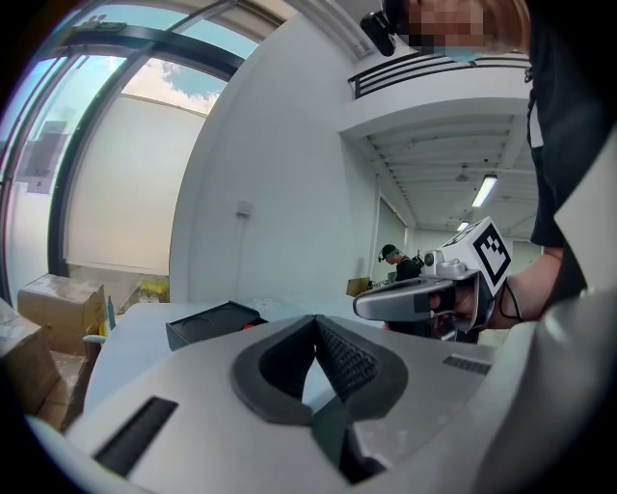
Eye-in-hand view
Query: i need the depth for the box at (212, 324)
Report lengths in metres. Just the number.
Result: 0.332
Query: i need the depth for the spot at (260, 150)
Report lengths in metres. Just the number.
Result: 0.845
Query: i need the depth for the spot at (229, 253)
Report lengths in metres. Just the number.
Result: 0.788
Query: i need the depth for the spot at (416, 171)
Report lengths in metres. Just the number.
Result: 2.095
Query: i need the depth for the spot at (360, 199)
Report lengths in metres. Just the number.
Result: 1.816
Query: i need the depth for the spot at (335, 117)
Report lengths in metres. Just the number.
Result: 1.351
